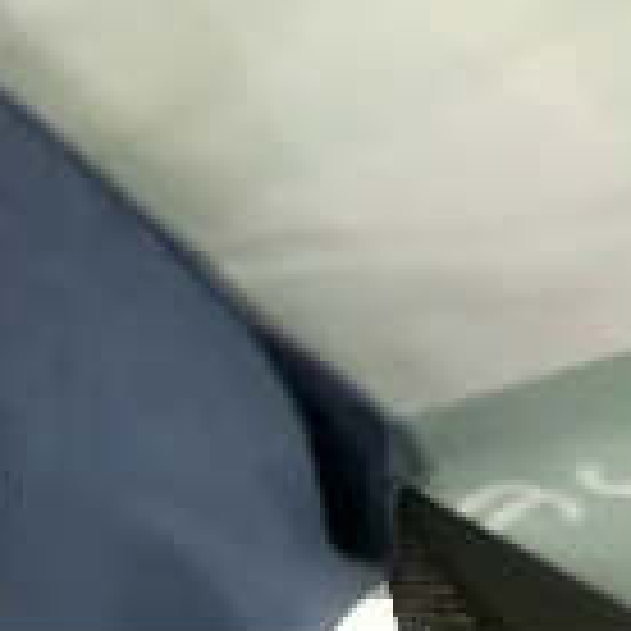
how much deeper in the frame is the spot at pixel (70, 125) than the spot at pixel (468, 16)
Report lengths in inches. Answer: Approx. 1.3 in
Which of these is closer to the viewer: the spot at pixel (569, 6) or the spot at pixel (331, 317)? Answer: The spot at pixel (569, 6)
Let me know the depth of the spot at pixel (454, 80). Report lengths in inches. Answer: Approx. 5.7 in
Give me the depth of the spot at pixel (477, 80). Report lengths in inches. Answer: Approx. 5.6 in
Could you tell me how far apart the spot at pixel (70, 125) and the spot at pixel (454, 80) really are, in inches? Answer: Approx. 2.6 in
